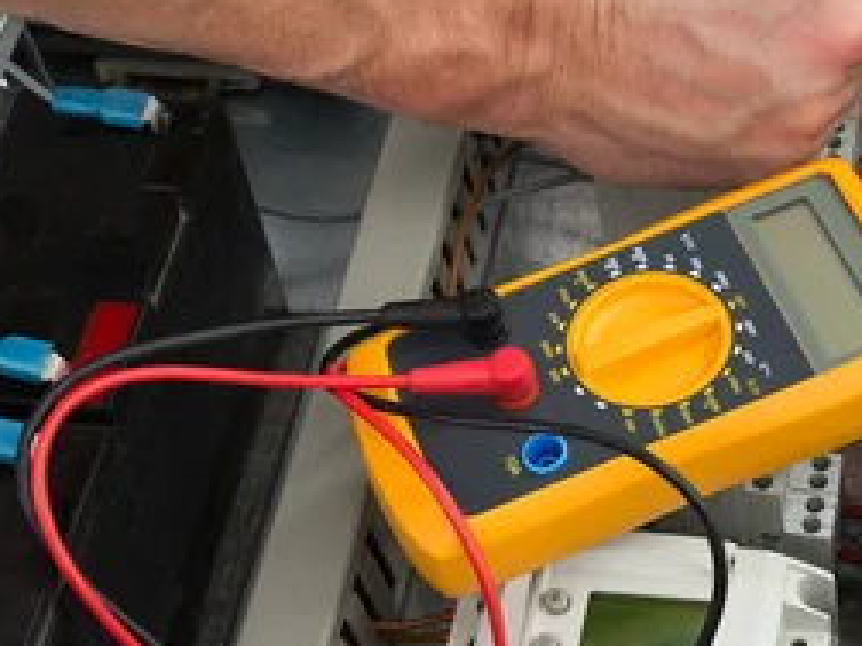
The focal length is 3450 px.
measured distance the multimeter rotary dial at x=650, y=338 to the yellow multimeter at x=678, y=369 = 1.0 centimeters
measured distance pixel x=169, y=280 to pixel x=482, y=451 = 9.2 centimeters
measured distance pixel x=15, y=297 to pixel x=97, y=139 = 5.0 centimeters
